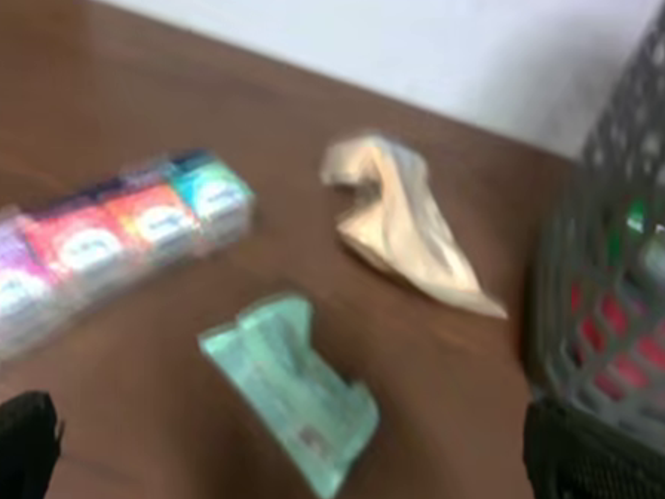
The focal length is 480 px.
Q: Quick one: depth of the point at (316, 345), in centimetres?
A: Around 36.9 cm.
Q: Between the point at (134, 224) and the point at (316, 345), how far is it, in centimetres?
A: About 16.2 cm apart.
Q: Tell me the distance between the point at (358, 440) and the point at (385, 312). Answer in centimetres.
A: Somewhere around 12.5 cm.
